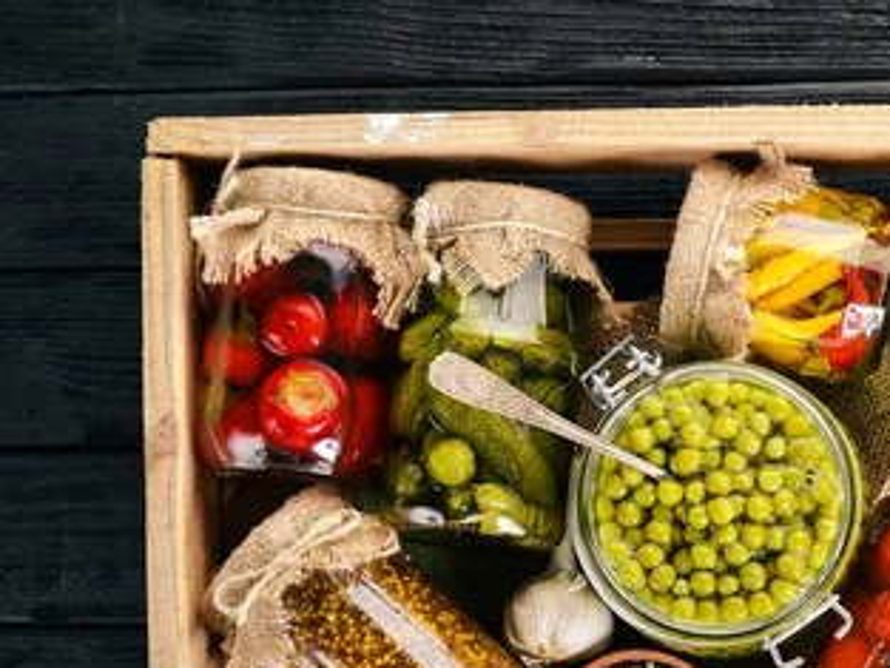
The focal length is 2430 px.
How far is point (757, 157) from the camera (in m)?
0.94
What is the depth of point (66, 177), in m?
1.08
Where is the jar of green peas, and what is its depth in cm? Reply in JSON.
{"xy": [715, 504], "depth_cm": 90.5}
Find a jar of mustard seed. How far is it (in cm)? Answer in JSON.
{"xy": [371, 655], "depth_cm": 93.7}
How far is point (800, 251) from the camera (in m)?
0.94
